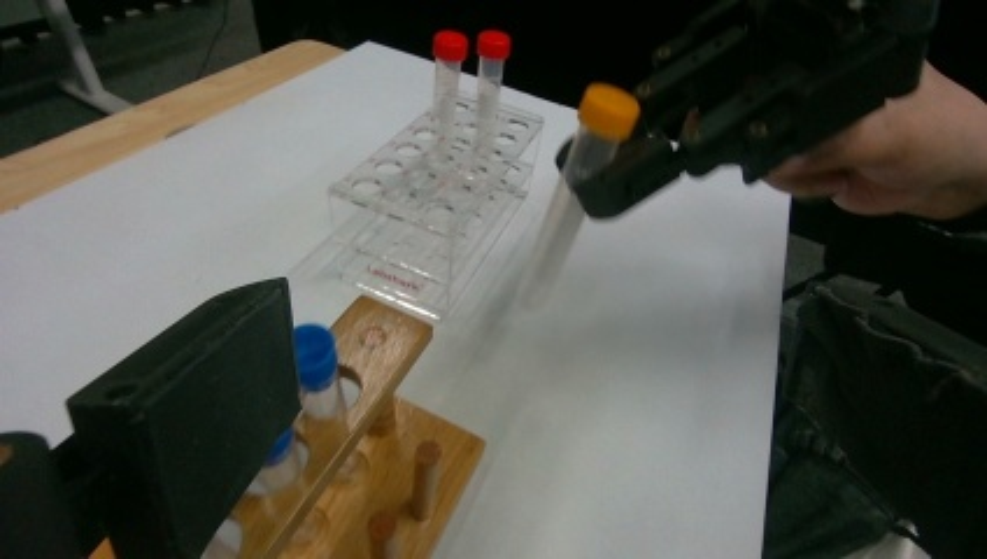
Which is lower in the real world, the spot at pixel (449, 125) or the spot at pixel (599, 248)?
It's the spot at pixel (599, 248).
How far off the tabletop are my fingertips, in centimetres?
The tips are 16.4 centimeters up.
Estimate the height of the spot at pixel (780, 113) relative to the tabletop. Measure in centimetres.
It's 17.7 centimeters up.
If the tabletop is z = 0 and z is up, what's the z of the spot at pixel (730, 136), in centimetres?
Its height is 16.6 centimeters.
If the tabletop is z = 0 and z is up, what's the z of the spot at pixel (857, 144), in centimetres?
Its height is 16.4 centimeters.
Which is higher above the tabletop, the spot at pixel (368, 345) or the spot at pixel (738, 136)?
It's the spot at pixel (738, 136).
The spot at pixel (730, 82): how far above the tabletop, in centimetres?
It's 16.8 centimeters up.
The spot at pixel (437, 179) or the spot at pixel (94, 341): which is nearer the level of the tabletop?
The spot at pixel (94, 341) is lower.
